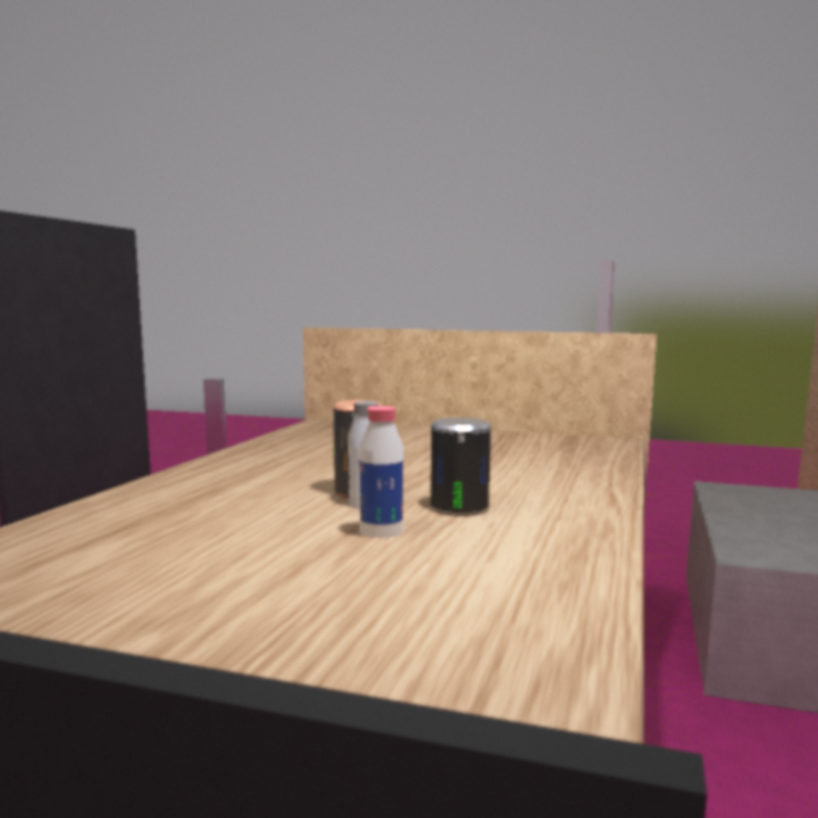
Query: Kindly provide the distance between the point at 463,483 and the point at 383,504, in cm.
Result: 12.4 cm
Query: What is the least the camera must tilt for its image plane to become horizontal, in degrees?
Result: 82°
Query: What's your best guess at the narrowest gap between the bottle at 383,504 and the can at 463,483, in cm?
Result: 7.2 cm
